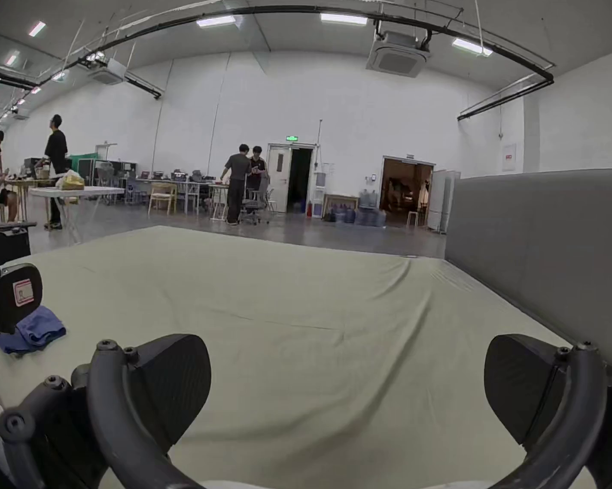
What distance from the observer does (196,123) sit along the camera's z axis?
697.0 centimetres

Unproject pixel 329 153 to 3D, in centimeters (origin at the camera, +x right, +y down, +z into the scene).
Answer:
(64.3, -264.5, 673.6)

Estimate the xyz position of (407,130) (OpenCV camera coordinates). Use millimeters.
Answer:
(2977, -3413, 6286)

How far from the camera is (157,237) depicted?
128.7 cm

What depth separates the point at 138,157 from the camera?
7416 mm

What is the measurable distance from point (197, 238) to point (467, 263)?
148.4cm

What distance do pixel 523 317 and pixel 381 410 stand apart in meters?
0.643

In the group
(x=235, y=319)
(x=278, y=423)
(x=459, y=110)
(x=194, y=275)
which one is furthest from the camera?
(x=459, y=110)

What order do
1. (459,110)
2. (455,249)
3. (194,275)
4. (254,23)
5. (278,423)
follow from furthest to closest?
(459,110), (254,23), (455,249), (194,275), (278,423)

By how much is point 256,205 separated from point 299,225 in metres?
1.176

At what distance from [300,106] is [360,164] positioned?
2.559m

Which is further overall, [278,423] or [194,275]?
[194,275]

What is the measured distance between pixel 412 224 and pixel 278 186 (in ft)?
14.453

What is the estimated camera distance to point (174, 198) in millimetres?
5100

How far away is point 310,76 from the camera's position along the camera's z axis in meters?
6.271

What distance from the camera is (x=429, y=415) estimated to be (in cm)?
31.3

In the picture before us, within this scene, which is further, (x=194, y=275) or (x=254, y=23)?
(x=254, y=23)

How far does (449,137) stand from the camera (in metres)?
6.134

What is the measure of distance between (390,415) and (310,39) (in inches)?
313.45

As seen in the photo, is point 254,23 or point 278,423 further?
point 254,23

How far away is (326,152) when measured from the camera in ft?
22.112

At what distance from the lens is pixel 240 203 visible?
4915mm

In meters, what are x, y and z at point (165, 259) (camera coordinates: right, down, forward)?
(-0.611, 0.077, 0.960)
